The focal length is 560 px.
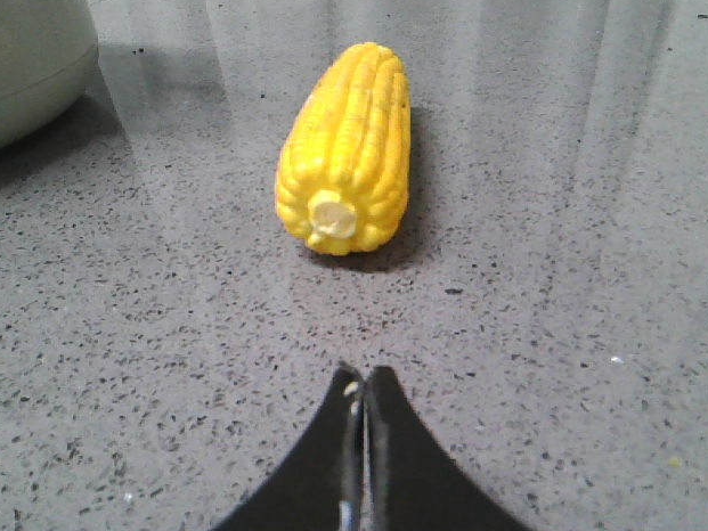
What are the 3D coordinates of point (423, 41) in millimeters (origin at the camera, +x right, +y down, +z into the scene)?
(55, -178, 441)

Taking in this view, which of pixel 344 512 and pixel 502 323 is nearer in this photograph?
pixel 344 512

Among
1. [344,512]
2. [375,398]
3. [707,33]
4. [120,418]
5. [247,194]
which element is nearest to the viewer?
[344,512]

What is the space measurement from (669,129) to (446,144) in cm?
12.3

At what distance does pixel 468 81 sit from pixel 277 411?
0.281 meters

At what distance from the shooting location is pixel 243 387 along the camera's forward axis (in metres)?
0.174

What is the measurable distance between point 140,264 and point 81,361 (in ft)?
0.167

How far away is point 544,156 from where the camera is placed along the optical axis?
0.283 meters

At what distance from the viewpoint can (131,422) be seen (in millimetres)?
166

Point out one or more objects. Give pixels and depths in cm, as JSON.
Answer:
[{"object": "corn", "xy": [344, 147], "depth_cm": 19.8}]

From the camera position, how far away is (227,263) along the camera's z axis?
0.223 meters

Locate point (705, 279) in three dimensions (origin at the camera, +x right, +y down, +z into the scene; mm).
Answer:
(129, 5, 205)

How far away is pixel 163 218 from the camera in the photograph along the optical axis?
0.250 metres

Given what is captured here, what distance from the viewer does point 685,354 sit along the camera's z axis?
0.178 metres

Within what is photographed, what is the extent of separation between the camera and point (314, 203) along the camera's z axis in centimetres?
19.6

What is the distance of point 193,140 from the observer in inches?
12.32

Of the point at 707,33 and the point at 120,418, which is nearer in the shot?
the point at 120,418

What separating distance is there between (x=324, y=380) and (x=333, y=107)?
0.108m
